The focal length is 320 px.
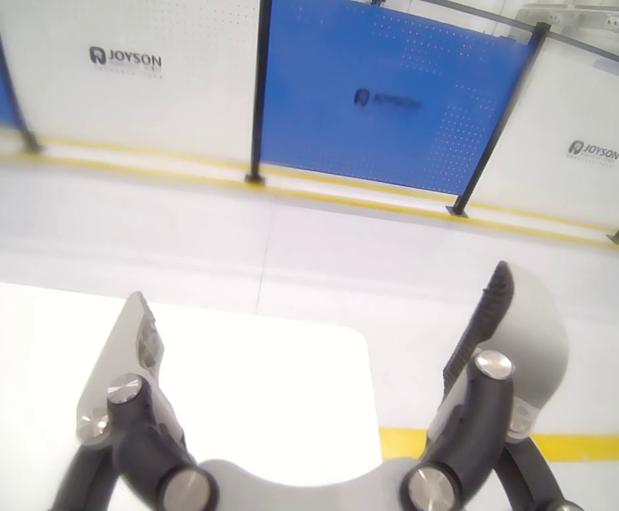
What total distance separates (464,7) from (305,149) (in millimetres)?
1140

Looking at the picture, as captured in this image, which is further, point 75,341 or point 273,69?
point 273,69

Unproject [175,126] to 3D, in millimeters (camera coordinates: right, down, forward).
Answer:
(-833, -793, 2042)

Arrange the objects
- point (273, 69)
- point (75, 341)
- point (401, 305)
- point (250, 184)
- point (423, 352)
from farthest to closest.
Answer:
point (250, 184) > point (273, 69) > point (401, 305) > point (423, 352) > point (75, 341)

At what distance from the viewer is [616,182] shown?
2.204 metres

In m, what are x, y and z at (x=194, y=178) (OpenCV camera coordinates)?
(-0.726, -0.478, 2.057)

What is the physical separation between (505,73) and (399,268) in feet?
4.297

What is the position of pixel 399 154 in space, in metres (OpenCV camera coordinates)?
(0.579, -0.651, 2.119)

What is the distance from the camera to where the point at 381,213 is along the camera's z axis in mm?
2050

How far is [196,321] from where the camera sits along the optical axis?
0.462 meters

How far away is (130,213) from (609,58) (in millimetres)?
2836

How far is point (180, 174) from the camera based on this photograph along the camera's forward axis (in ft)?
6.747

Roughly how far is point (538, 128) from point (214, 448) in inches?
98.87

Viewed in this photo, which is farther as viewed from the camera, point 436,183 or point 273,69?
point 436,183

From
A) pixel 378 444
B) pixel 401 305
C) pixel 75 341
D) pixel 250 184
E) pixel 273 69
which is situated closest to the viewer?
pixel 378 444

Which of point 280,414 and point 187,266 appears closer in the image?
point 280,414

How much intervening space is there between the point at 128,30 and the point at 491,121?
83.94 inches

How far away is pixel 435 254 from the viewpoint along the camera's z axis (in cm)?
181.8

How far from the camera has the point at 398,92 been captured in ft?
6.231

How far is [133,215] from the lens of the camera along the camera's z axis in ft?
5.575

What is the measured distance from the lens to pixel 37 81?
1.893m

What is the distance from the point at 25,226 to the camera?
153.3cm

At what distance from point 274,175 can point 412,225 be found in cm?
95.3
